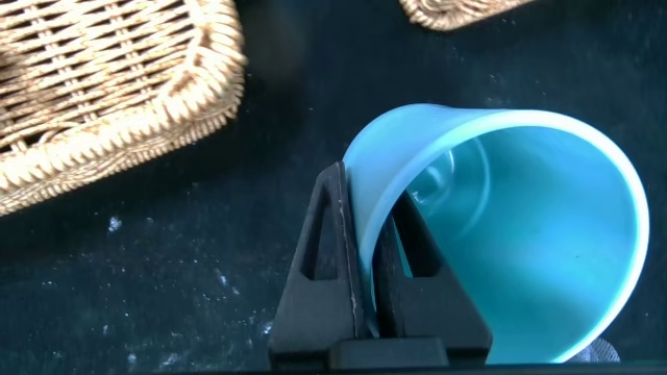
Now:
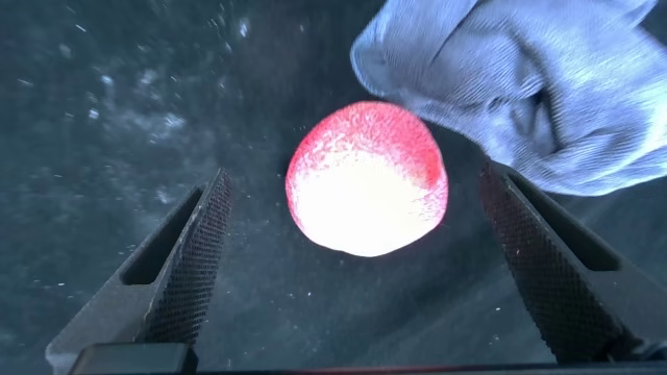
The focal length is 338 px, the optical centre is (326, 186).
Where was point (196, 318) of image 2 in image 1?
on the gripper
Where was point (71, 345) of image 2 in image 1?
on the gripper
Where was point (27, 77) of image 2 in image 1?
[61, 360]
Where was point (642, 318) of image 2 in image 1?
on the gripper
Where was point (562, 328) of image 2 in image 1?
on the gripper
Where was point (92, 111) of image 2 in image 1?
out of view
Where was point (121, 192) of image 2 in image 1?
out of view
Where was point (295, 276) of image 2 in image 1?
out of view
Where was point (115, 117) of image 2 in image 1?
out of view
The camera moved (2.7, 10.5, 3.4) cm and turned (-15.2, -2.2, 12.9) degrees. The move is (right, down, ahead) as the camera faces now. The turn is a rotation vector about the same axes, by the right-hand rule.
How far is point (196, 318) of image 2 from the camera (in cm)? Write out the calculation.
Match in image 1: it moves with the camera, so can't triangulate
Depth by eye ≈ 8.5 cm
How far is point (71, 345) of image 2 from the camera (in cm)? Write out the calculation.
Match in image 1: it moves with the camera, so can't triangulate
Depth by eye ≈ 6.0 cm
